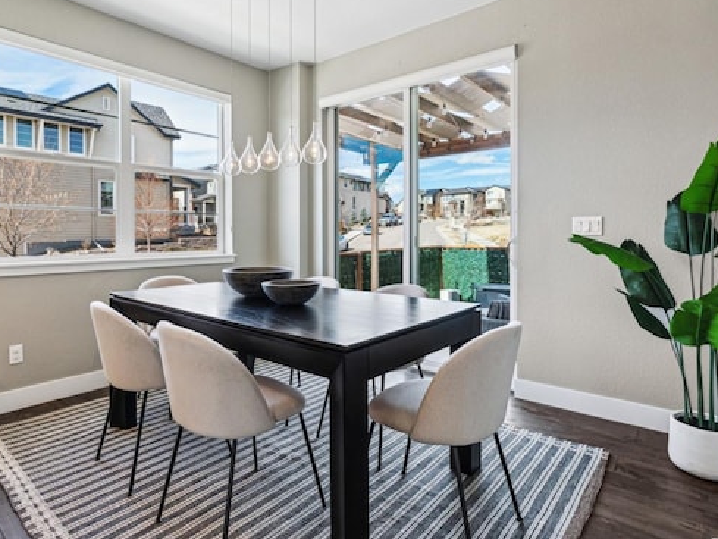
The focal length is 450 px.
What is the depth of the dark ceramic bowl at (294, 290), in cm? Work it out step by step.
Endpoints: (261, 287), (320, 287)
Real size ≈ 26.5 cm
Size in the image = 320 − 261 = 59 px
Depth = focal length × real size / size in the image = 450 × 26.5 / 59 = 202.1 cm
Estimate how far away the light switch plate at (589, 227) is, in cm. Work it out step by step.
Endpoints: (571, 225), (604, 225)
Real size ≈ 20.4 cm
Size in the image = 604 − 571 = 33 px
Depth = focal length × real size / size in the image = 450 × 20.4 / 33 = 278.2 cm
